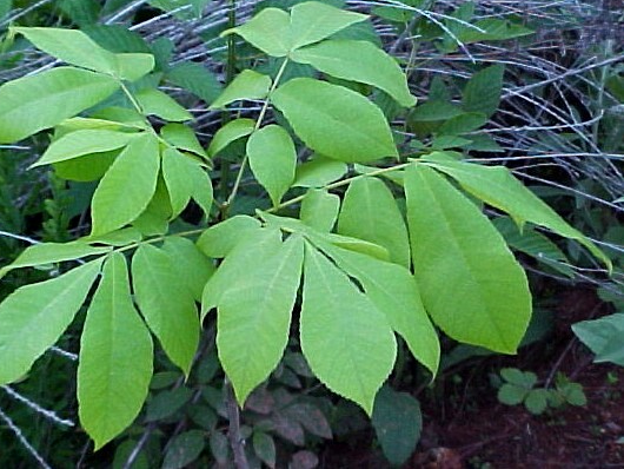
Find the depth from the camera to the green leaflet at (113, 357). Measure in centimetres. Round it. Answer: Approximately 95cm.
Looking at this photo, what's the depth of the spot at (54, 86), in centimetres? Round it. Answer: The camera is 108cm from the spot at (54, 86).
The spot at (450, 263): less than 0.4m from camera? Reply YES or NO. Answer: NO.
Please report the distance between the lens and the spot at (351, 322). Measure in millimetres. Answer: About 912mm from the camera.
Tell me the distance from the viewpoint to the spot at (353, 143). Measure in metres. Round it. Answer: Maybe 1.05m.
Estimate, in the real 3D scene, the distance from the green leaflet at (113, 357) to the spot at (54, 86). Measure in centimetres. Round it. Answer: Around 23cm.
